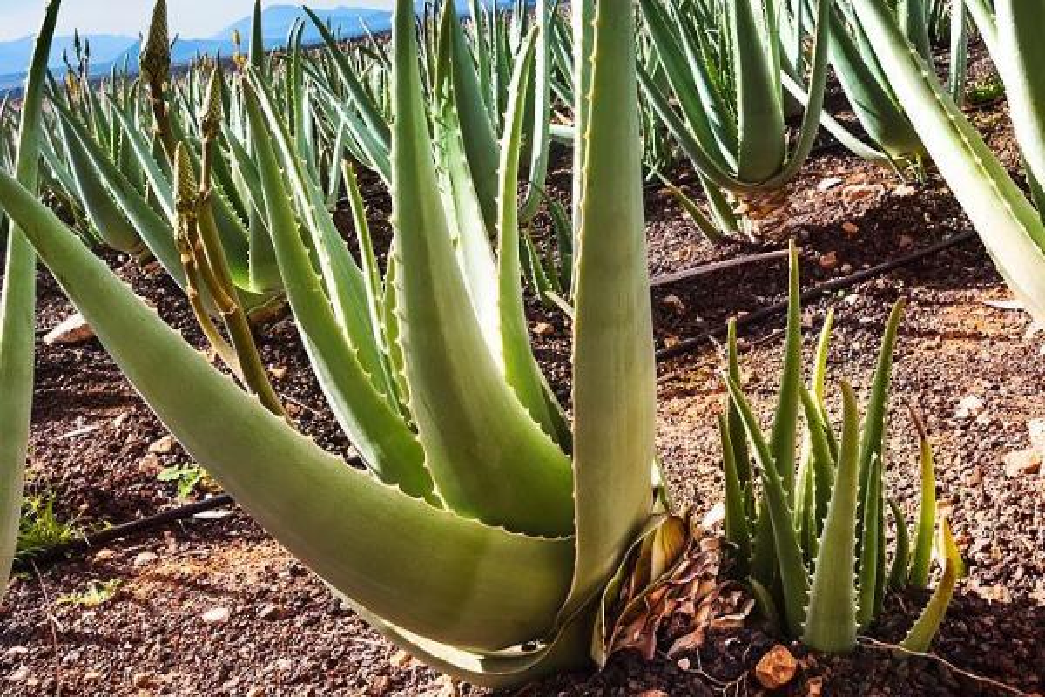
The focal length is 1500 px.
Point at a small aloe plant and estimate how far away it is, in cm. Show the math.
Pixel: (824, 504)
Edge pixels: (793, 250), (856, 643)
Size in pixels = √((856 - 793)² + (643 - 250)²) = 398 px
Real size ≈ 38.6 cm
Depth = focal length × real size / size in pixels = 1500 × 38.6 / 398 = 145.5 cm
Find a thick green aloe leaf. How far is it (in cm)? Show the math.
Pixel: (333, 345)
Edge pixels: (249, 87), (413, 495)
Size in pixels = √((413 - 249)² + (495 - 87)²) = 440 px
Real size ≈ 41.5 cm
Depth = focal length × real size / size in pixels = 1500 × 41.5 / 440 = 141.5 cm
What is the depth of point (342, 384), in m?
1.411
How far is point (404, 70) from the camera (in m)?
1.185
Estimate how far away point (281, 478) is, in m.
1.218
